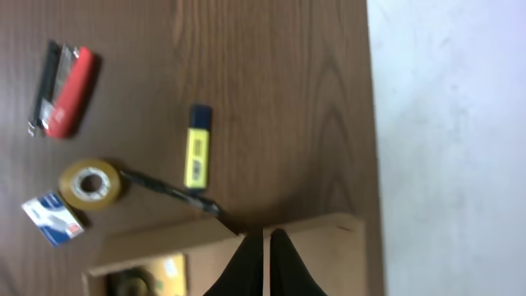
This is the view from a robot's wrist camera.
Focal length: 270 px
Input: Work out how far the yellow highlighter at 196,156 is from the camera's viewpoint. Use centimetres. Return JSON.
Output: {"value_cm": 34.4}
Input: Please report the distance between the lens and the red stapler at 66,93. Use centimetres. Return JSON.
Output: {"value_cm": 27.9}
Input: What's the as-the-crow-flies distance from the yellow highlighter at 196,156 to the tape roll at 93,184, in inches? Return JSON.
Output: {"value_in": 4.7}
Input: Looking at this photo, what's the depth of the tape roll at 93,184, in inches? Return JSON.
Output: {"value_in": 12.0}
